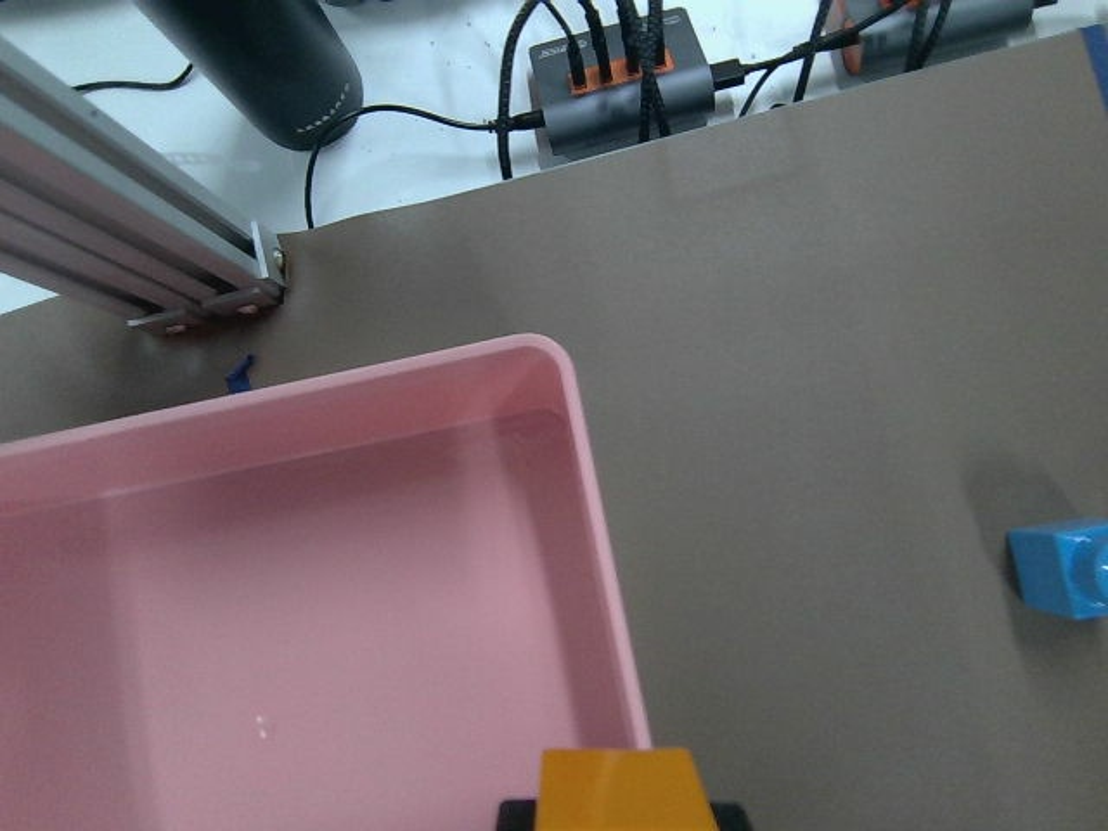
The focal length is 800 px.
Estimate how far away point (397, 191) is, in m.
0.48
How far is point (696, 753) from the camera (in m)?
0.33
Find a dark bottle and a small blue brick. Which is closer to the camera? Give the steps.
Dark bottle: at (274, 56), depth ≈ 40.2 cm
Small blue brick: at (1060, 554), depth ≈ 29.1 cm
Compare the depths: 29.1 < 40.2
Closer: small blue brick
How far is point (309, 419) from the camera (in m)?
0.29
